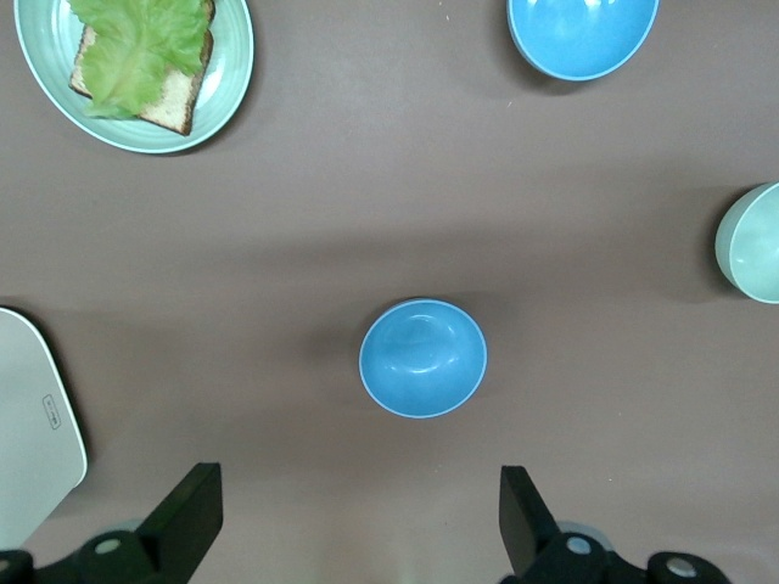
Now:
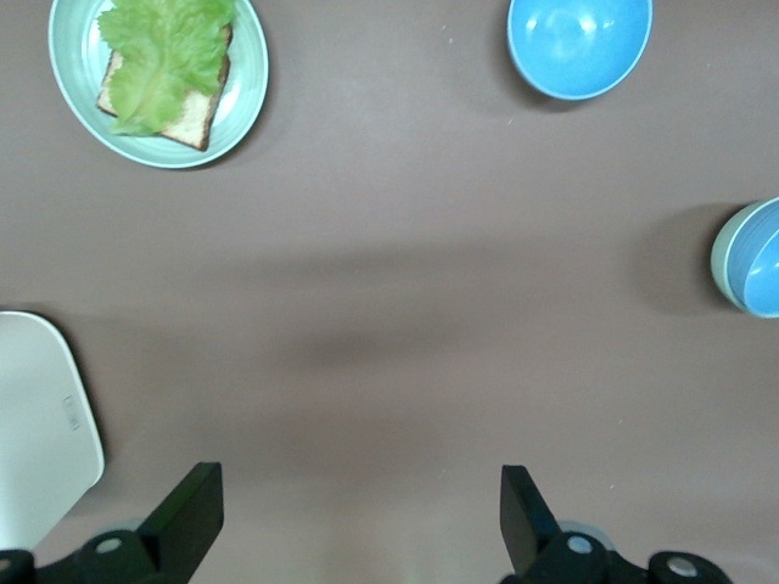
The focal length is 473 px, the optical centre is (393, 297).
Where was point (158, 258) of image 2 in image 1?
[141, 249]
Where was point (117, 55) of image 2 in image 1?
[90, 30]
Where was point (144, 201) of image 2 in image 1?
[124, 188]
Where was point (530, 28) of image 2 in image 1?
[531, 5]
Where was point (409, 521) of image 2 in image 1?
[405, 516]
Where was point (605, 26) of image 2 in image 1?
[610, 2]
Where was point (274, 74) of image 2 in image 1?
[260, 53]
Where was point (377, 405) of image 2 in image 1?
[372, 400]
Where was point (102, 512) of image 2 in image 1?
[88, 512]
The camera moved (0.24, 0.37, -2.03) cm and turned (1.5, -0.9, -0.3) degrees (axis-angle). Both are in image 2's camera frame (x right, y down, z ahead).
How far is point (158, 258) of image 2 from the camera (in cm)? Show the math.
Same point in image 1: (141, 249)
Lens distortion: small
Without the rotation = (141, 249) rotated by (-1.5, 0.9, 0.3) degrees = (151, 261)
Shift in x = 151 − 158 = -7 px, too small to triangulate
Depth by eye ≈ 51.9 cm
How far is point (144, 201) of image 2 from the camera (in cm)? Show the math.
Same point in image 1: (124, 188)
Lens distortion: small
Without the rotation = (124, 188) rotated by (-1.5, 0.9, 0.3) degrees = (136, 200)
Shift in x = 136 − 144 = -8 px, too small to triangulate
Depth by eye ≈ 50.2 cm
